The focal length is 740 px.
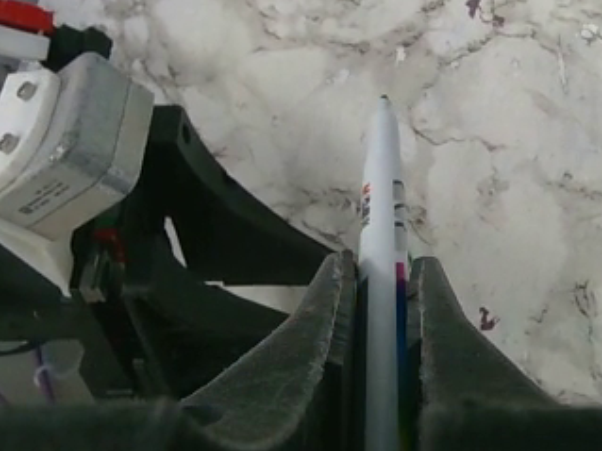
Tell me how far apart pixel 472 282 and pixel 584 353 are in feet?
0.190

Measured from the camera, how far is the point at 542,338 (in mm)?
275

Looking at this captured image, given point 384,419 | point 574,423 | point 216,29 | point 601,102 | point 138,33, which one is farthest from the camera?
point 138,33

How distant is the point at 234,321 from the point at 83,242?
62mm

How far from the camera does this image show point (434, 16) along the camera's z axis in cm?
33.0

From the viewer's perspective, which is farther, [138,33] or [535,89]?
[138,33]

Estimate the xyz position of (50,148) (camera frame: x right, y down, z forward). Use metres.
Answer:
(-0.065, -0.021, 0.206)

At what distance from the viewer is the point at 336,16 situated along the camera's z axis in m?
0.384

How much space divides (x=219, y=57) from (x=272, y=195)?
4.33 inches

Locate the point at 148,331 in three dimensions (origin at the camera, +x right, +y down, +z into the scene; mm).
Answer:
(-50, 35, 261)

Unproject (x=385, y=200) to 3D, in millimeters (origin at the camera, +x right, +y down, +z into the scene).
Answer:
(19, -5, 160)

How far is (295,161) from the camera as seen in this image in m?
0.402

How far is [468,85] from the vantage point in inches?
12.29

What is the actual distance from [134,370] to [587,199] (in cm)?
18.1

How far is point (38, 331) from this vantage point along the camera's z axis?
0.292 m

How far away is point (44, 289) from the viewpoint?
27.7cm

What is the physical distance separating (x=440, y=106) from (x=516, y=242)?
0.242 feet

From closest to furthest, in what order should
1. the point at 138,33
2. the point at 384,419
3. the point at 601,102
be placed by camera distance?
the point at 384,419
the point at 601,102
the point at 138,33

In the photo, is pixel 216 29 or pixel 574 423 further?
pixel 216 29

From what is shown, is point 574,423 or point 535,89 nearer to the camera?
point 574,423

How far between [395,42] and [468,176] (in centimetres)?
8.3

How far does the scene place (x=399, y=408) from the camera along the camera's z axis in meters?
0.106

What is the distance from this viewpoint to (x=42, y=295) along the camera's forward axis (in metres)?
0.279
